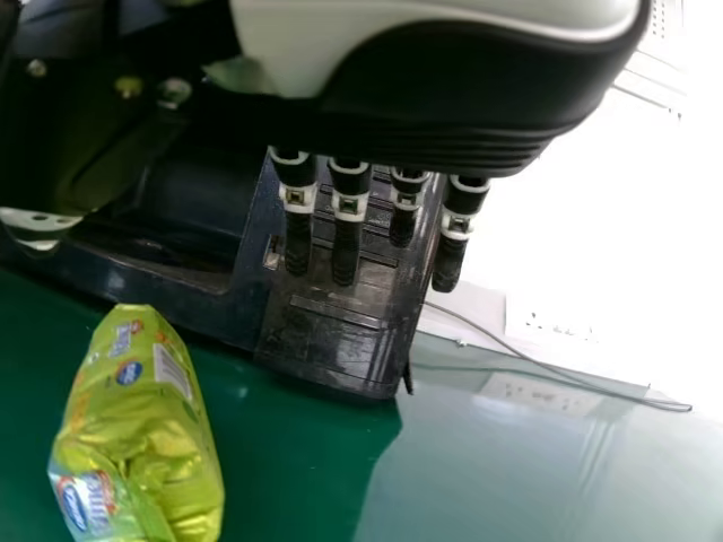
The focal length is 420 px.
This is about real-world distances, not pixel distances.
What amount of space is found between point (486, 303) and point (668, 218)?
17.29 inches

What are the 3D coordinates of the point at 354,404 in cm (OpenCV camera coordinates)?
(-2.7, 10.0, 29.1)

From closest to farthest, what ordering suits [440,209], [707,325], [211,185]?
[440,209] → [211,185] → [707,325]

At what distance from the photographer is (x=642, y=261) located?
760 millimetres

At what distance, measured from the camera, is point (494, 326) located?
2.343 feet

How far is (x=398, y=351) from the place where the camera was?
0.909 ft

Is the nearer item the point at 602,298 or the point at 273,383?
the point at 273,383

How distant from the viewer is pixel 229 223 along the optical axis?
21.22 inches

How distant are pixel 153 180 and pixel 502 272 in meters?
0.594

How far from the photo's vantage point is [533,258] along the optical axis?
75.6 centimetres

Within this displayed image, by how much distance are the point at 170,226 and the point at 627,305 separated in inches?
31.74

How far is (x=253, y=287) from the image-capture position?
0.937ft

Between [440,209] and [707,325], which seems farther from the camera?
[707,325]

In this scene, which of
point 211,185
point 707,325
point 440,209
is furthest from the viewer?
point 707,325

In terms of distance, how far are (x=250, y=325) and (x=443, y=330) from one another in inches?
17.71

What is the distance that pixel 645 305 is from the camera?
750 millimetres

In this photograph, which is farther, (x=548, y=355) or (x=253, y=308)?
(x=548, y=355)

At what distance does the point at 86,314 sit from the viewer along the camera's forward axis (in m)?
0.275

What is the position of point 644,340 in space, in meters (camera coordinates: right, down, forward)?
(0.496, 0.150, 0.740)

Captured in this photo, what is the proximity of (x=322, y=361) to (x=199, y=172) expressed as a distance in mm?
395

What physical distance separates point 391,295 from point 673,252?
29.86 inches

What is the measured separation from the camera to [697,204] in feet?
2.501

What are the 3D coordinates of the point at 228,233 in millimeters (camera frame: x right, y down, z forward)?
(-219, -42, 539)
